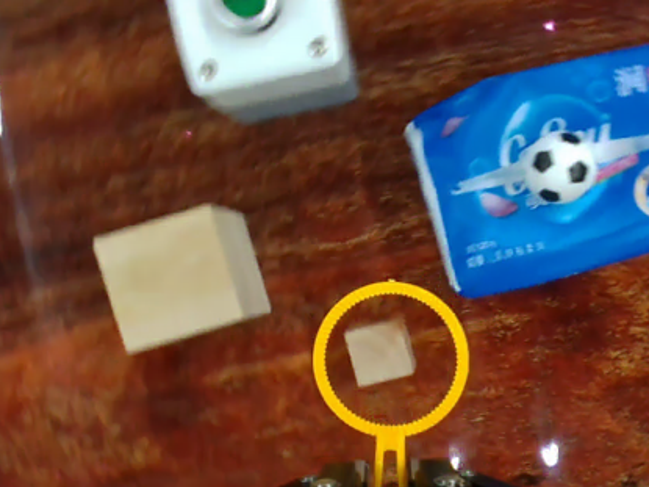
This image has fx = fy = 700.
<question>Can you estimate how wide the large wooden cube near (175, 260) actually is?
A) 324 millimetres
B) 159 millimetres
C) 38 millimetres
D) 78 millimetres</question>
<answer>D) 78 millimetres</answer>
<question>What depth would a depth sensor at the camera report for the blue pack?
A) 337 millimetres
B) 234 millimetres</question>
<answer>A) 337 millimetres</answer>
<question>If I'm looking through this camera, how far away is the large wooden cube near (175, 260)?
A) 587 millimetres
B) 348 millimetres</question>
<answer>B) 348 millimetres</answer>
